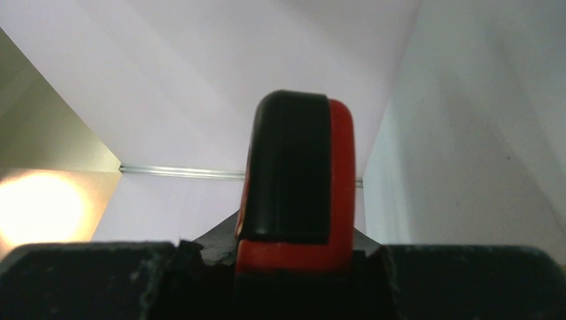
Which of these is closer to the viewer: the spot at column 471, row 199 or the spot at column 318, row 275? Format: JSON
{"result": "spot at column 318, row 275"}
whats closer to the camera the spot at column 467, row 194 or the spot at column 179, row 142
Format: JSON
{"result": "spot at column 467, row 194"}
Please identify which of the spot at column 188, row 174 and the spot at column 211, row 111 is nearest the camera. Format: JSON
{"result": "spot at column 211, row 111"}
In this picture, how far from the camera is the spot at column 192, row 19, in metres? Format: JSON
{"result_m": 0.603}
